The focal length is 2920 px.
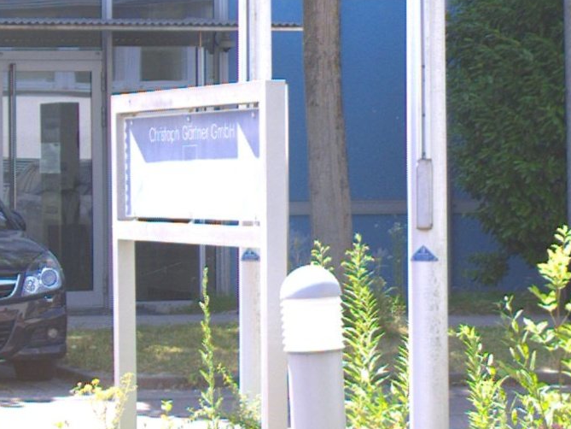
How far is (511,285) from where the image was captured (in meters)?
27.6

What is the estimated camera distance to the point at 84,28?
90.1ft

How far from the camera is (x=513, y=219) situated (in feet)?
90.2

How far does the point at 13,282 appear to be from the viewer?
1788cm

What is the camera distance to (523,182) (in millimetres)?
26910

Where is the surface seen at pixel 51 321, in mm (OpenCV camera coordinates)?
(-1443, 654, 17989)

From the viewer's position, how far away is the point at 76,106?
3381cm

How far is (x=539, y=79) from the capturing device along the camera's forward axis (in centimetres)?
2677

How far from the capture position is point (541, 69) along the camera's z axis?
2682cm

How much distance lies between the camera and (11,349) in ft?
59.2
